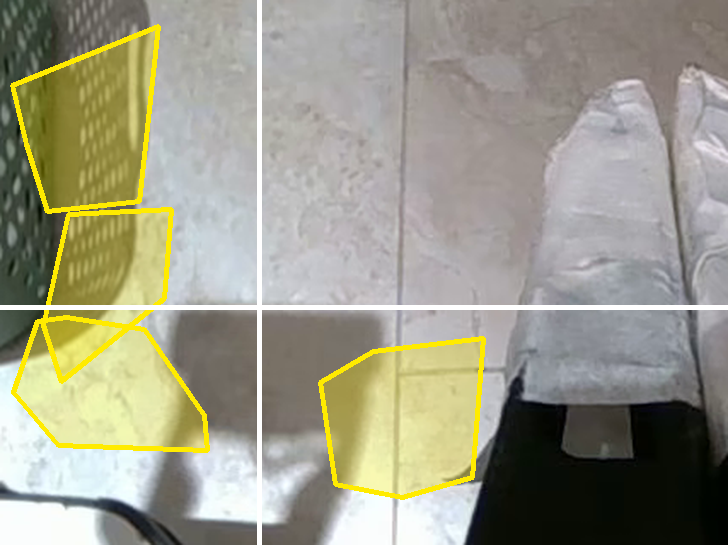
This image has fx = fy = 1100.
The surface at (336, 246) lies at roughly 85.8 centimetres from the camera.
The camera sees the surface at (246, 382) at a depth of 83.7 centimetres.
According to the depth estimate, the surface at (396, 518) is 79.1 centimetres from the camera.
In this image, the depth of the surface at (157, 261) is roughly 87.6 centimetres.
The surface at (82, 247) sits 88.8 centimetres from the camera.
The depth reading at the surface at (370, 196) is 86.5 centimetres.
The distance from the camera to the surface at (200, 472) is 82.3 centimetres.
